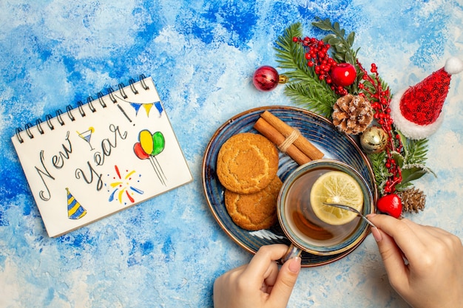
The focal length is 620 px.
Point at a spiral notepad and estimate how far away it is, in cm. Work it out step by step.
Location: (101, 156)
Edge pixels: (30, 187), (171, 125)
Size in the image = √((171 − 30)² + (187 − 125)²) = 154 px
Physical size ≈ 17.5 cm
Distance = focal length × physical size ÷ size in the image = 620 × 17.5 ÷ 154 = 70.5 cm
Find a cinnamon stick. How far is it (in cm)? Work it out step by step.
Location: (288, 131)
Edge pixels: (263, 112), (321, 157)
Size in the image = √((321 − 263)² + (157 − 112)²) = 73 px
Physical size ≈ 8.0 cm
Distance = focal length × physical size ÷ size in the image = 620 × 8.0 ÷ 73 = 67.9 cm
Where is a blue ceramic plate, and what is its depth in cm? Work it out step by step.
Location: (285, 168)
Edge pixels: (211, 210), (345, 134)
Size in the image = √((345 − 211)² + (210 − 134)²) = 154 px
Physical size ≈ 17.0 cm
Distance = focal length × physical size ÷ size in the image = 620 × 17.0 ÷ 154 = 68.4 cm
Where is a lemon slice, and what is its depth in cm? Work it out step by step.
Location: (336, 195)
Edge pixels: (330, 224), (342, 171)
Size in the image = √((342 − 330)² + (224 − 171)²) = 54 px
Physical size ≈ 5.5 cm
Distance = focal length × physical size ÷ size in the image = 620 × 5.5 ÷ 54 = 63.1 cm
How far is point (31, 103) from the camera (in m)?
0.715
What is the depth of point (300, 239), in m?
0.639
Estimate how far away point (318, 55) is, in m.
0.698
